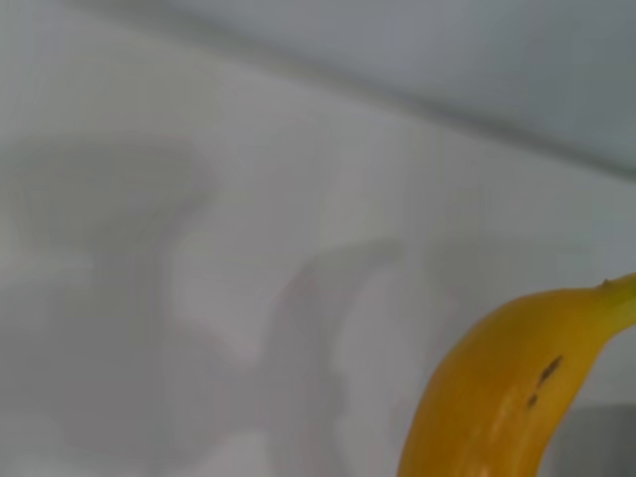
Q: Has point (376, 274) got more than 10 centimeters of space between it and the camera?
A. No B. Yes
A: B. Yes
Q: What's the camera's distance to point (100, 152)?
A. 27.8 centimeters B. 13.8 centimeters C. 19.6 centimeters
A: A. 27.8 centimeters
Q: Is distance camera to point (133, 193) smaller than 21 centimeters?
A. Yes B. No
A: B. No
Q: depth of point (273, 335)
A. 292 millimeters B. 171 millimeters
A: A. 292 millimeters
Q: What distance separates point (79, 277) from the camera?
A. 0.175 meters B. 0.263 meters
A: B. 0.263 meters
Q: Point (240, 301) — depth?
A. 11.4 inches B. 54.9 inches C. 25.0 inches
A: A. 11.4 inches
